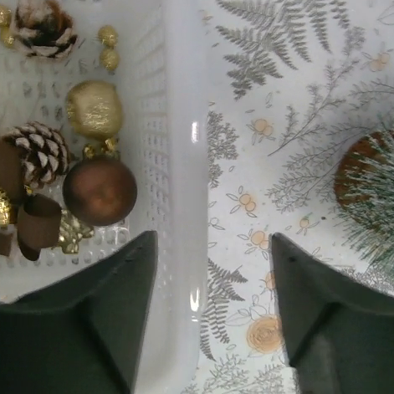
Is the brown ball located at (99, 190) further left than the gripper is? Answer in JSON.
=> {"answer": true}
I want to know the distance between the gripper fingertips and the brown bow located at (13, 201). Use mm. Answer in JSON.
=> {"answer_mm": 131}
fingertips—the gold ball located at (94, 110) distance? Use mm. Answer in JSON.
=> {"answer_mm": 114}
How much farther forward along the approach axis is the brown ball located at (99, 190) than the fingertips? Use mm. Answer in JSON.
=> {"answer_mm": 55}
